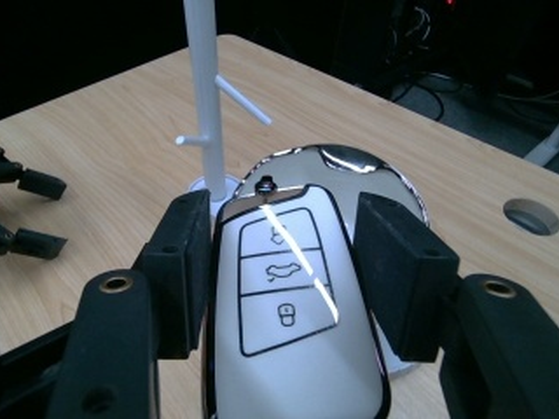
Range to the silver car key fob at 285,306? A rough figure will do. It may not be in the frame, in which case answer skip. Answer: about 9 centimetres
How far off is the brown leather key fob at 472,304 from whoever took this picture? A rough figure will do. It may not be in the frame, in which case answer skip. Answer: skip
